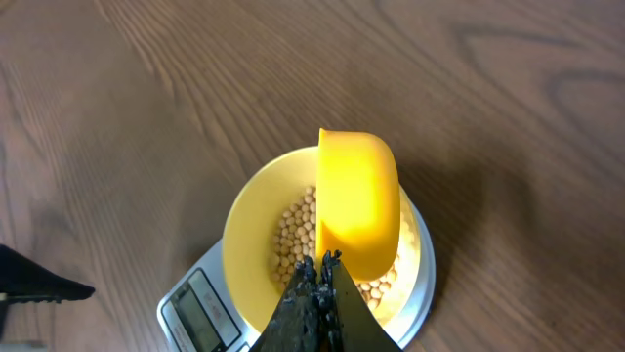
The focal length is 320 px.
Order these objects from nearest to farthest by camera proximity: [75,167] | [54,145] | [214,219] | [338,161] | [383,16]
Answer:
[338,161], [214,219], [383,16], [75,167], [54,145]

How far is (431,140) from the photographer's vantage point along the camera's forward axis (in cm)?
27.3

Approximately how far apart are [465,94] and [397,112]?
2.33 inches

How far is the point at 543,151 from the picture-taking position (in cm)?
24.3

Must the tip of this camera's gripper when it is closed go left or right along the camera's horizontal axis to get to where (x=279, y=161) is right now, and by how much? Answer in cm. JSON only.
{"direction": "left", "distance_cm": 2.0}

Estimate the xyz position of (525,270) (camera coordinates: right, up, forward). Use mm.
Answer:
(152, -67, 220)

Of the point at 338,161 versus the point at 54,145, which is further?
the point at 54,145

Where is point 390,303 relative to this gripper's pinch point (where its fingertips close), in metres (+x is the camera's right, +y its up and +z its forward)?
(0.042, -0.033, 0.070)

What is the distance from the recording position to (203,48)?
1.313 feet

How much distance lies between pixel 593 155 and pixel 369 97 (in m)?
0.179

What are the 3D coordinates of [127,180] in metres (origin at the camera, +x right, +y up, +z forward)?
(-0.209, -0.007, 0.361)

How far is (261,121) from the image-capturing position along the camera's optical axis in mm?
333

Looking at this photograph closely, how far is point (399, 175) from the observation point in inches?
10.62

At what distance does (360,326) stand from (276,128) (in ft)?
0.911

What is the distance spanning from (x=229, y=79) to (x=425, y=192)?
0.250 m

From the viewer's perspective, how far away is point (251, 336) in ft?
0.782

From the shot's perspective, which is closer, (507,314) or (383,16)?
(507,314)

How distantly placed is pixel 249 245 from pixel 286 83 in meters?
0.190

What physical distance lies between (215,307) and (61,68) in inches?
18.27

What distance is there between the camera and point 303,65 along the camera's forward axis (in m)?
0.343

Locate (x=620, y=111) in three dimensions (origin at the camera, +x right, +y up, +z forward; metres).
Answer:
(0.234, 0.047, 0.237)

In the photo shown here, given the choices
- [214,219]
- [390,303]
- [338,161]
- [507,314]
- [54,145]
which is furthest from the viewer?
[54,145]

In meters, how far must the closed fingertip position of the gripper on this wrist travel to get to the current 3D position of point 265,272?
0.143

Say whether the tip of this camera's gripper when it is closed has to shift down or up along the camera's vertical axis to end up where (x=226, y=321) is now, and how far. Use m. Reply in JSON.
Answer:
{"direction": "down", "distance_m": 0.081}

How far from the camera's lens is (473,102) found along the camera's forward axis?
0.895ft

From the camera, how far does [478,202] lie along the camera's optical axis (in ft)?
0.801

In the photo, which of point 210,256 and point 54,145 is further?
point 54,145
